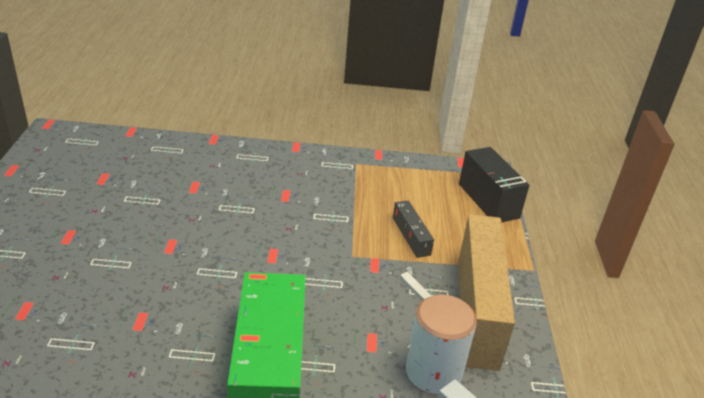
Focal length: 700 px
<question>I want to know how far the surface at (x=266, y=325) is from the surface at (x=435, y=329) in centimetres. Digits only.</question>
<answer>20.7</answer>
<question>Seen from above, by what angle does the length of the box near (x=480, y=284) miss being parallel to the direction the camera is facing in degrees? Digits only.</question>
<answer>2</answer>
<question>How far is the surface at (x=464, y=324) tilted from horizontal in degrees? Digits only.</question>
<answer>0</answer>
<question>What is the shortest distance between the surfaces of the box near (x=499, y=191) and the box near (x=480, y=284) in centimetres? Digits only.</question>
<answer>10.4</answer>
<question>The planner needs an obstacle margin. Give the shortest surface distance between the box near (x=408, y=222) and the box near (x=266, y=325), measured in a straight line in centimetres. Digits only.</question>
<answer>21.4</answer>
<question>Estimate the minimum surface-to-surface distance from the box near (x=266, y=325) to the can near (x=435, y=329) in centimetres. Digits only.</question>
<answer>13.6</answer>
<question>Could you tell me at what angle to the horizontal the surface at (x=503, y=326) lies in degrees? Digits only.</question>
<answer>89</answer>
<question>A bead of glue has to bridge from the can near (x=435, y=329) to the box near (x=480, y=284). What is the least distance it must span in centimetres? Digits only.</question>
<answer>0.6</answer>
